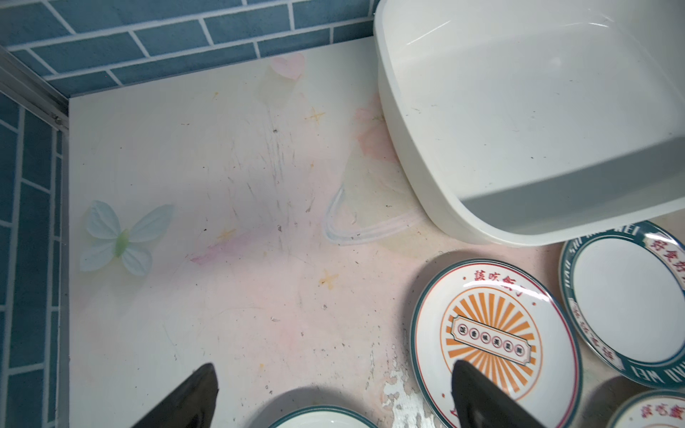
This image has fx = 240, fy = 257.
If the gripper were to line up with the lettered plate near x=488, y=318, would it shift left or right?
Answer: right
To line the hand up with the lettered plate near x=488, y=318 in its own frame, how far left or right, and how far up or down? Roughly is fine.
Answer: right by 17 centimetres; down by 12 centimetres
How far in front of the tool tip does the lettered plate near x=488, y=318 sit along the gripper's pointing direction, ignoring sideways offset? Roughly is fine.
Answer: 14 centimetres
